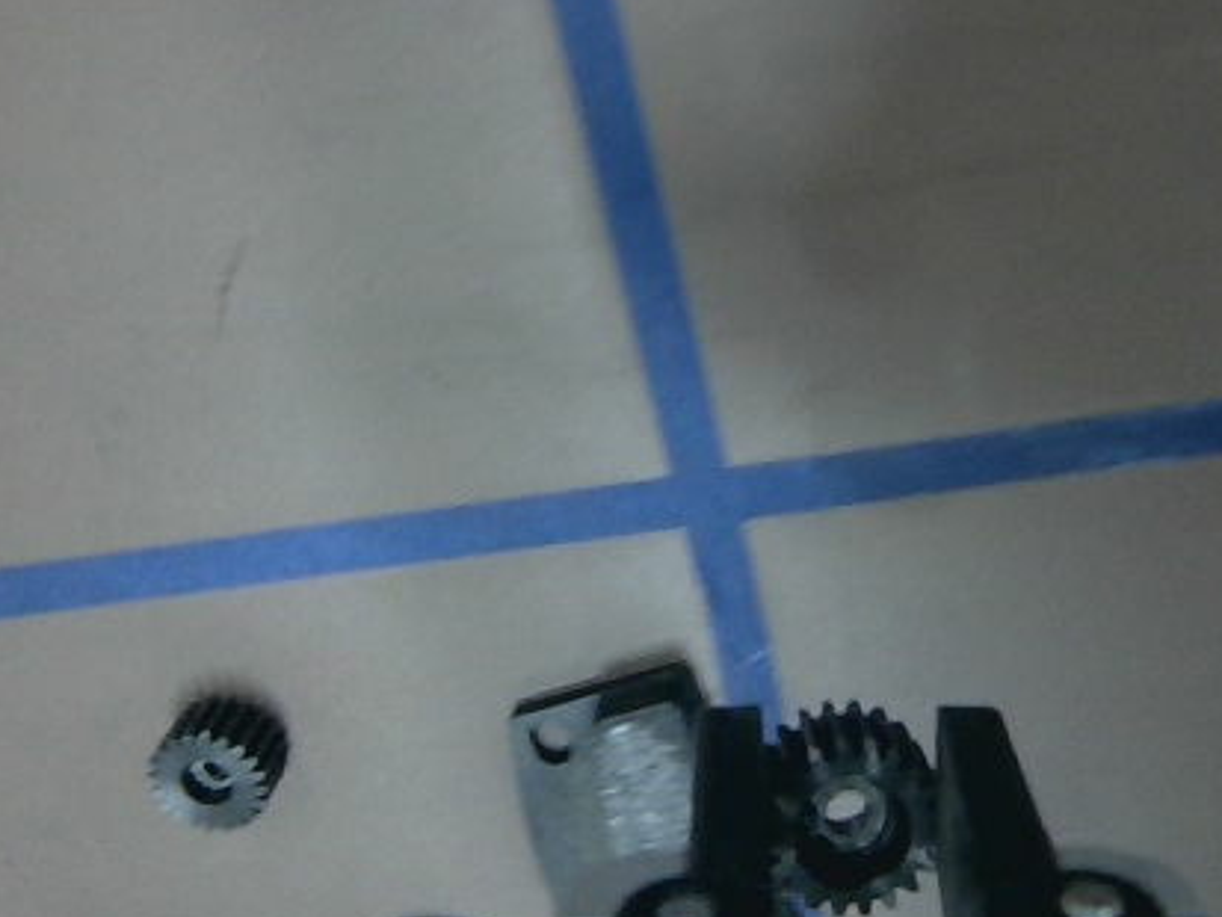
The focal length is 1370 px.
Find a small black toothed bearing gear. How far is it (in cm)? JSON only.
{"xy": [217, 767], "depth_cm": 23.4}
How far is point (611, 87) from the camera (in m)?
0.201
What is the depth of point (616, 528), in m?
0.222
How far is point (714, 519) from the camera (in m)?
0.221
